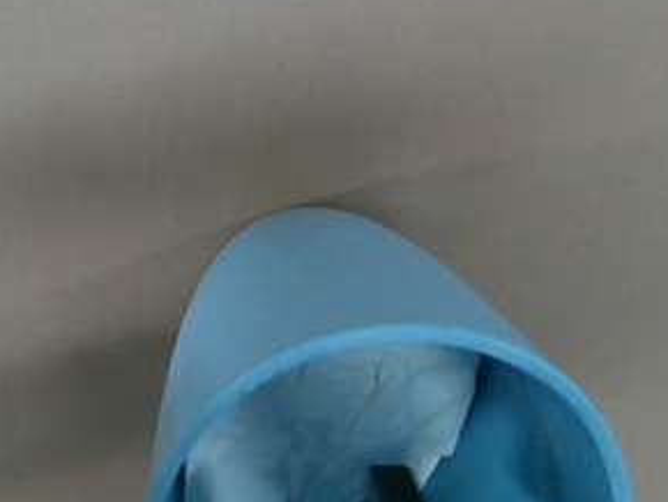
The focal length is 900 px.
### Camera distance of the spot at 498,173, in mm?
about 239 mm

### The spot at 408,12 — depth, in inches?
about 8.7 in

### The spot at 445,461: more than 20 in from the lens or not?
nope

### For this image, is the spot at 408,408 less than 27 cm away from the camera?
yep

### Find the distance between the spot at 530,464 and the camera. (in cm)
about 18.4 cm

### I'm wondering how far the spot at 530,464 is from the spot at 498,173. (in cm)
about 8.2 cm

